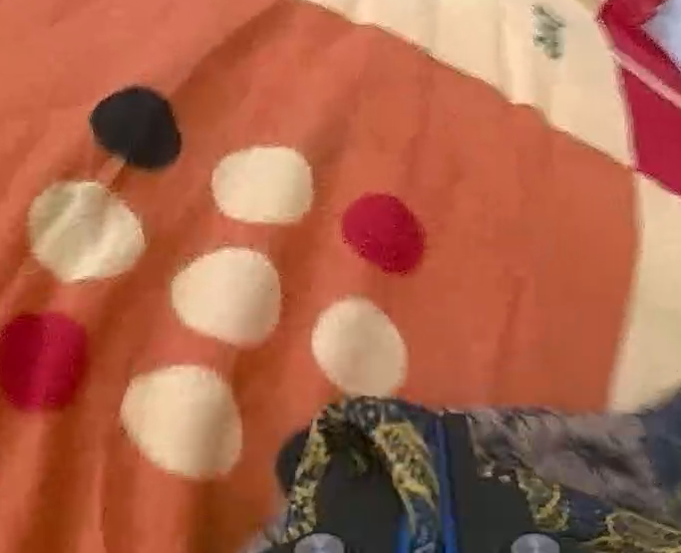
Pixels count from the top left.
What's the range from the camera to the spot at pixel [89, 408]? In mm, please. Somewhere near 145 mm.
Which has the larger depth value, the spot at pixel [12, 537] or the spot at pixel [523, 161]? It's the spot at pixel [523, 161].
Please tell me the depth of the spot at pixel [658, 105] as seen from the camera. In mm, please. Looks like 325 mm.
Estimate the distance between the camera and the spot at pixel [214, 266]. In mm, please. Close to 178 mm.
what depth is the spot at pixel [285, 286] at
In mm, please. Close to 185 mm.
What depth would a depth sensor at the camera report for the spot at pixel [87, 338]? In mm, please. Roughly 152 mm.
